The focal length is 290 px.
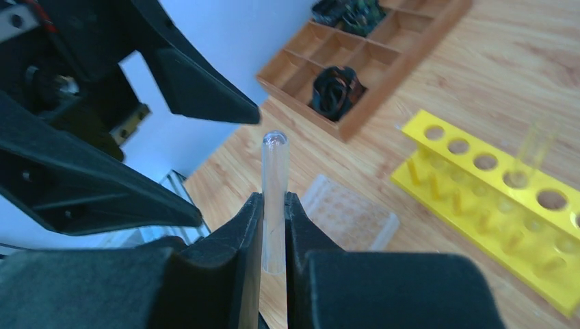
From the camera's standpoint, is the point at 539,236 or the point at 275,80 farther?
the point at 275,80

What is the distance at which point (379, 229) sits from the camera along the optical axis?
40.8 centimetres

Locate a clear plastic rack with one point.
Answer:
(350, 216)

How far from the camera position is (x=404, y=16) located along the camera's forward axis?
540mm

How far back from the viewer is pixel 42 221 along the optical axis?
0.14 meters

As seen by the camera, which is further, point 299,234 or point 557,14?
point 557,14

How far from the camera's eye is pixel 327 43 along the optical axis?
59.5 centimetres

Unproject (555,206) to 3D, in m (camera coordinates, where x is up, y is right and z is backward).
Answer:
(-0.041, 0.249, -0.270)

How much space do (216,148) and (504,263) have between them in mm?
590

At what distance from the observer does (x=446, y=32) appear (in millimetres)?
518

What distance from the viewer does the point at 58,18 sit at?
146 mm

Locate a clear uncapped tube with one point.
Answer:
[275,179]

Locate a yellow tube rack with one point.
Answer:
(494,193)

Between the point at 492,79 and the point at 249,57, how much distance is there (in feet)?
1.48

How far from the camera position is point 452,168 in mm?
395

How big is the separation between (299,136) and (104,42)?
1.361ft

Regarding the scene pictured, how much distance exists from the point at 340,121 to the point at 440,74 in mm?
190

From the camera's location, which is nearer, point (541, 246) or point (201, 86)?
point (201, 86)

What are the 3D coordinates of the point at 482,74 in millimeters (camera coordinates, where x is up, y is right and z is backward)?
(138, 305, -455)

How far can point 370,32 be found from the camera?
541 mm
